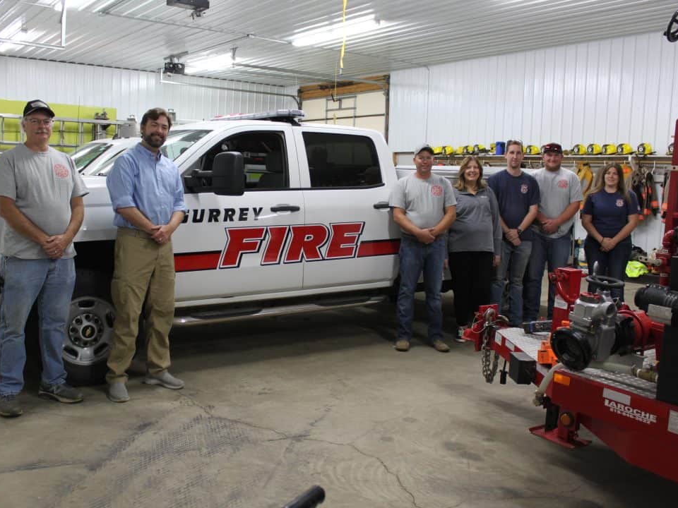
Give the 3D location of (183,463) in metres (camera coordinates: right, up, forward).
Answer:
(-0.86, -1.16, 3.63)

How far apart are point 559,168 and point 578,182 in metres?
0.24

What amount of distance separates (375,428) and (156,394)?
1.63 metres

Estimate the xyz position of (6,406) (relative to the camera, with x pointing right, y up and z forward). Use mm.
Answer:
(-2120, -969, 4155)

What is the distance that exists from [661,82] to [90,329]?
36.7 feet

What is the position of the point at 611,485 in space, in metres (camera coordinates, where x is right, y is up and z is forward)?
(1.47, -1.25, 3.58)

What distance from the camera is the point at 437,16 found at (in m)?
12.2

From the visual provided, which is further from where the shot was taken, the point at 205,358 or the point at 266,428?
the point at 205,358

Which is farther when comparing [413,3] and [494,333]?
[413,3]

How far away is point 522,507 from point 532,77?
12639mm

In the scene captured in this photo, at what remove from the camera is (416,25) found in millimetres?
12872

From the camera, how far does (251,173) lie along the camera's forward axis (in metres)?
5.37

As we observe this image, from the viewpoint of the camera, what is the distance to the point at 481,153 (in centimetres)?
1500

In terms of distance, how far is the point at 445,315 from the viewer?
7.85 metres

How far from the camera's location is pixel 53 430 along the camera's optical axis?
400cm

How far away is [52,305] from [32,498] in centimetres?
143

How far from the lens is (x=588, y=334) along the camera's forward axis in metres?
3.08

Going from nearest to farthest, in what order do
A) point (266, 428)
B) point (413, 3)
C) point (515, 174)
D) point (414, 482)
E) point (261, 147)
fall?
point (414, 482) → point (266, 428) → point (261, 147) → point (515, 174) → point (413, 3)

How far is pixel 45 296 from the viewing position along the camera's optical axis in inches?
167

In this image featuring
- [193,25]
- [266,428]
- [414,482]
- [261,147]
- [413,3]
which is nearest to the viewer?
[414,482]

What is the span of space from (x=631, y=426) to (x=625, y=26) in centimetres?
1101

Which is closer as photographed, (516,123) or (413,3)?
(413,3)

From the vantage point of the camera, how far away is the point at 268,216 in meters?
5.30
